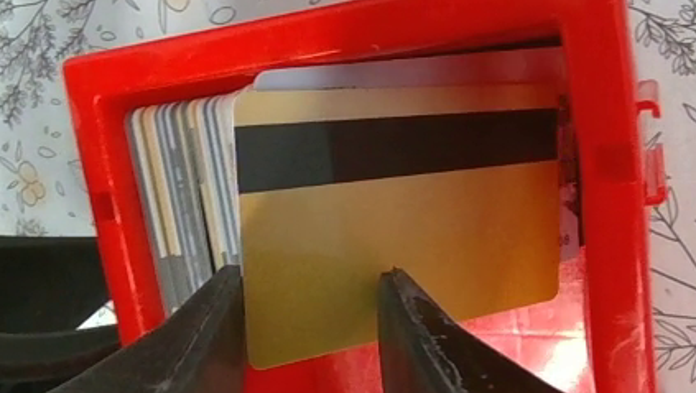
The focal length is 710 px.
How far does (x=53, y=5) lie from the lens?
0.836ft

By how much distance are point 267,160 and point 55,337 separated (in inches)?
2.98

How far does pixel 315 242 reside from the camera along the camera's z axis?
138 millimetres

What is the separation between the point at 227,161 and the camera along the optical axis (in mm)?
150

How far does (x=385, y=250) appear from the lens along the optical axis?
0.144 meters

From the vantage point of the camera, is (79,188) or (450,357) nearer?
(450,357)

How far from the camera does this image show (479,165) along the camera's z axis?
0.150 meters

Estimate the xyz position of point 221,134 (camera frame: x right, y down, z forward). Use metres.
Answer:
(-0.027, -0.013, 0.150)

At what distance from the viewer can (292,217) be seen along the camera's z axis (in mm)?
136

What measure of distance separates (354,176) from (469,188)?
0.086 ft

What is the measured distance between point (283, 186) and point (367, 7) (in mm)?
38

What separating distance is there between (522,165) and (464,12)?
1.55 inches

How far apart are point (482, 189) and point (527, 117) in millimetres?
18

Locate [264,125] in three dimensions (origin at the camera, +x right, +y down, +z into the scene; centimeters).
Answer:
(-1.6, -1.3, 13.2)

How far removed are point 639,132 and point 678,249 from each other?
0.083 meters

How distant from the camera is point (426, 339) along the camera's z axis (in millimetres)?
101

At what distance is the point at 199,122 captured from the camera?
0.152m

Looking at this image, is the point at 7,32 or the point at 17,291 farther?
the point at 7,32

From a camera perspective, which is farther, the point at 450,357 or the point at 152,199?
the point at 152,199

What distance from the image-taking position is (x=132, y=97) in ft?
0.521

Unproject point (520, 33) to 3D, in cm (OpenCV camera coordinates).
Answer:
(3.1, -2.9, 13.0)

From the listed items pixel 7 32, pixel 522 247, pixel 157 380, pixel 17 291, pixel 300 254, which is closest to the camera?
pixel 157 380

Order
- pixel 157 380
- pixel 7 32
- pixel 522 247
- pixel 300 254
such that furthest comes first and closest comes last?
1. pixel 7 32
2. pixel 522 247
3. pixel 300 254
4. pixel 157 380
